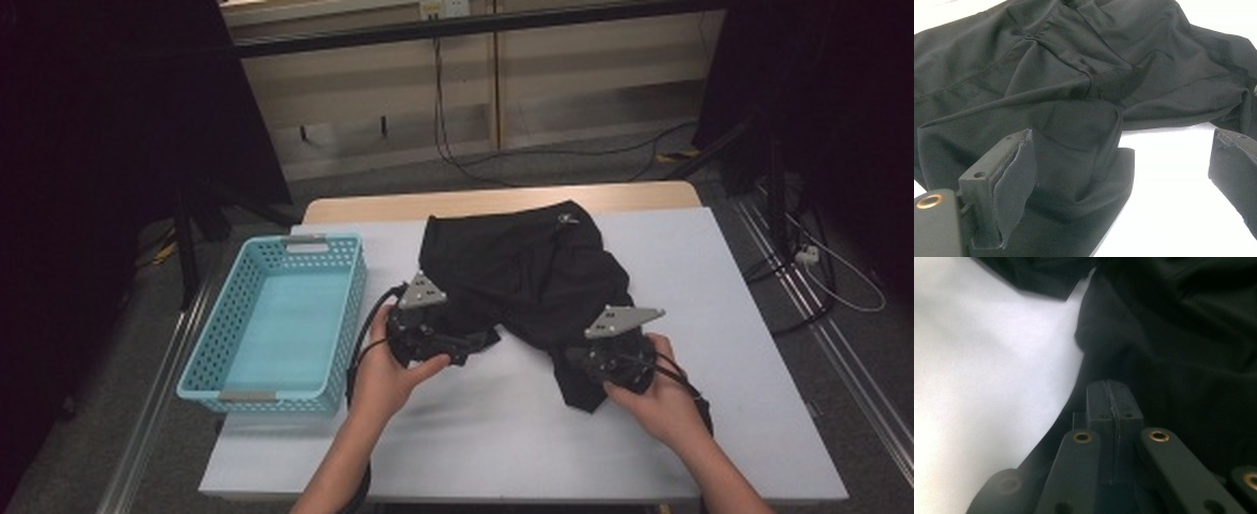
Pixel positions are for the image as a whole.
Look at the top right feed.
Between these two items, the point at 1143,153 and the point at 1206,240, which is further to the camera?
the point at 1143,153

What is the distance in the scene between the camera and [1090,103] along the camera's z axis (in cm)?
18.0

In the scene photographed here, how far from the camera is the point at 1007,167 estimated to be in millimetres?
76

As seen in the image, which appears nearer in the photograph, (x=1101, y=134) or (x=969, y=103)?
(x=1101, y=134)

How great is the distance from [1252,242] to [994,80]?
249 mm

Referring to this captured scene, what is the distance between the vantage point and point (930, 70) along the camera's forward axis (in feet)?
0.740

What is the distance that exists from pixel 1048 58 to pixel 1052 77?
0.088ft

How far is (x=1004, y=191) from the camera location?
73 millimetres

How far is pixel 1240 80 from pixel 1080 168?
0.639 feet

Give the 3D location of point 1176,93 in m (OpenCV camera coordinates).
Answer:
(0.090, -0.034, 0.224)

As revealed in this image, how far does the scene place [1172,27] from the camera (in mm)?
299

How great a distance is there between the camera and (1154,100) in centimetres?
21.7

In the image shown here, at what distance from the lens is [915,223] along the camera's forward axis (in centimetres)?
5.7

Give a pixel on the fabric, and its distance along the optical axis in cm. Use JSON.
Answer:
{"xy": [1087, 64], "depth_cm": 22.3}

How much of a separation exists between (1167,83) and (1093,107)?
101 millimetres

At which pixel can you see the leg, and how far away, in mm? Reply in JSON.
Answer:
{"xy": [1087, 176], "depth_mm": 159}

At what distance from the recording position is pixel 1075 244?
0.453 ft

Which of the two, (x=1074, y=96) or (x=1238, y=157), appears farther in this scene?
(x=1074, y=96)

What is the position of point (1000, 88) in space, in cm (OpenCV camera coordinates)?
(-8.1, -3.8, 22.6)
